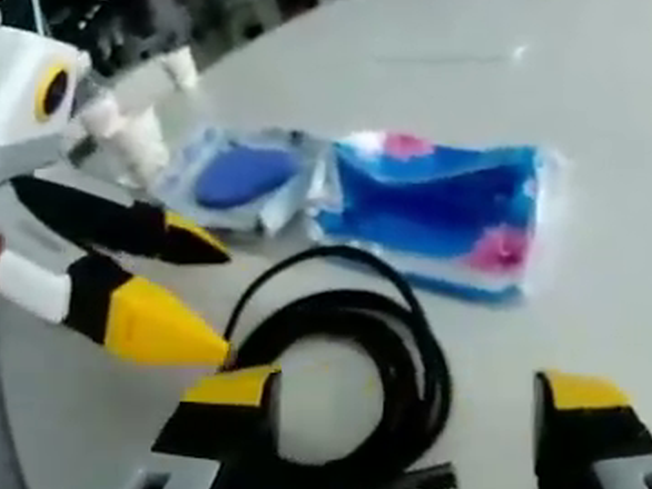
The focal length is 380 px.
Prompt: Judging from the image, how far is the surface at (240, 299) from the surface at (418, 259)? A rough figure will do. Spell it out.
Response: eleven centimetres

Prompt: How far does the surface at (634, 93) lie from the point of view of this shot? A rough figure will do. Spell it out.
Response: twenty-two centimetres

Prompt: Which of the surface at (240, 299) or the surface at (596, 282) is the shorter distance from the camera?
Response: the surface at (596, 282)

